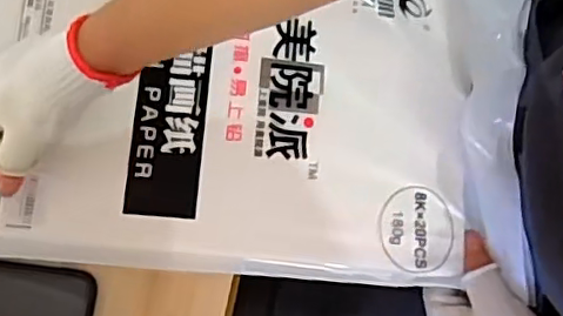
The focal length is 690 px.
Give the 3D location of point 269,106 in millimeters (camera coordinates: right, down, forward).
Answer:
(-9, -39, 510)

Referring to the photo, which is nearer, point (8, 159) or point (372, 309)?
point (8, 159)

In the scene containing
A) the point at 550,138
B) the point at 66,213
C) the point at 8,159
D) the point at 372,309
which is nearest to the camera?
the point at 550,138

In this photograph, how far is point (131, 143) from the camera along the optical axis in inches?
19.74

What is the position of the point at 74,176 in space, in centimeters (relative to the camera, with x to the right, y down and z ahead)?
(-15.0, 1.3, 50.0)

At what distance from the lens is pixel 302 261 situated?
0.498m

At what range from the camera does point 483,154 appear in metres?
0.510

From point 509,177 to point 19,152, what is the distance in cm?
34.2

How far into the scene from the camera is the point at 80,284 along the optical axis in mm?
506

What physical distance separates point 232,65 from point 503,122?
206 millimetres

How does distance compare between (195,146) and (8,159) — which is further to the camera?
(195,146)

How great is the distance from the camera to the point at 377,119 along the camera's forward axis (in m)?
0.515

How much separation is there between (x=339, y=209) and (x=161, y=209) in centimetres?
12.8

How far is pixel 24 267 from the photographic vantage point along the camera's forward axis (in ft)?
1.650

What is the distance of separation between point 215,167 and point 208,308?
3.98 inches

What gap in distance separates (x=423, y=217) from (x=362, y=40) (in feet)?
0.468

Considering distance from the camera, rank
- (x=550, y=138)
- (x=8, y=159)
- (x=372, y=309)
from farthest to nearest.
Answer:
(x=372, y=309) → (x=8, y=159) → (x=550, y=138)

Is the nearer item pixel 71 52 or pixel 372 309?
pixel 71 52

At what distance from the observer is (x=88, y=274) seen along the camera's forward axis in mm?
508

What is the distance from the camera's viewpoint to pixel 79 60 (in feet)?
1.330

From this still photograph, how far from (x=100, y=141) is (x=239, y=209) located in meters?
0.113

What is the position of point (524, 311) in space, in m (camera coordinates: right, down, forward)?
(0.166, 0.104, 0.480)

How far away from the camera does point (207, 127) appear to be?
1.660 ft
